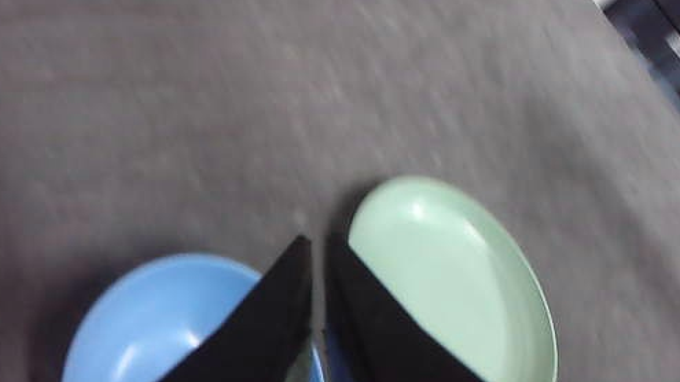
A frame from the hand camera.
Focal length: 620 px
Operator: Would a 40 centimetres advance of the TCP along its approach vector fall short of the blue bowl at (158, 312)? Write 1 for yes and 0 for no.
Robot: 0
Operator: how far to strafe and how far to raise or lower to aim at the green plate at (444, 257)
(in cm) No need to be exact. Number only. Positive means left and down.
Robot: -10, 23
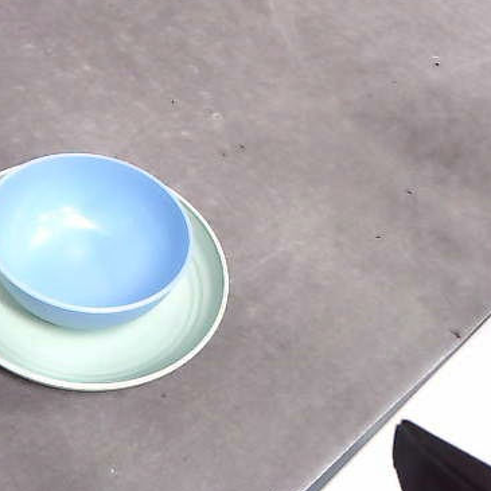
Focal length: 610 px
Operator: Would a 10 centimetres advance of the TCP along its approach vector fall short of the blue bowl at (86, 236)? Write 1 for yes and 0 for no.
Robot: 1
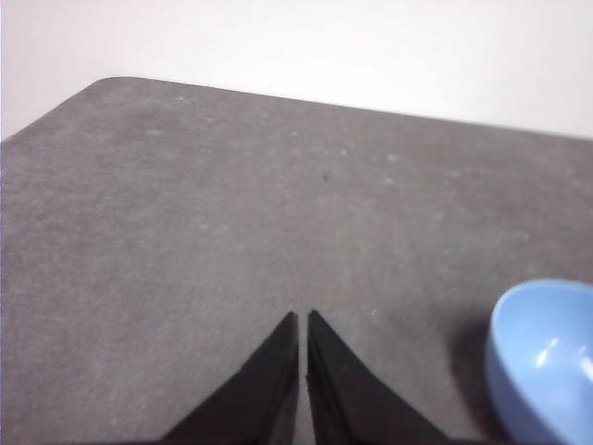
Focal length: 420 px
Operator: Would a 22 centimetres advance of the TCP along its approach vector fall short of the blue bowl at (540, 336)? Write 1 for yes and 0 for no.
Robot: 0
